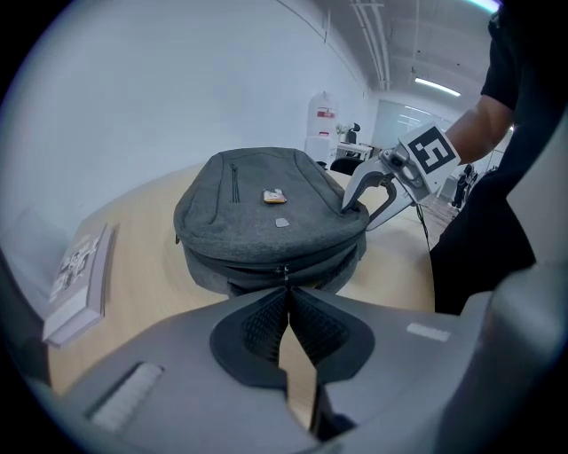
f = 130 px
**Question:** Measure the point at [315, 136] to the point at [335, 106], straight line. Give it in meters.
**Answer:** 0.371 m

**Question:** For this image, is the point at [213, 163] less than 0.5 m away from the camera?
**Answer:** yes

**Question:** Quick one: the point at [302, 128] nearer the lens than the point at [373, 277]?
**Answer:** no

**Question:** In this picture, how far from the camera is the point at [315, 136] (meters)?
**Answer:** 1.225 m

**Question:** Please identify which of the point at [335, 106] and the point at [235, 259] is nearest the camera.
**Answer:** the point at [235, 259]

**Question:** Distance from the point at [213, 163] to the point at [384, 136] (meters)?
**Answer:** 4.150 m

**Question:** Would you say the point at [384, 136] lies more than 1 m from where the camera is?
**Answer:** yes

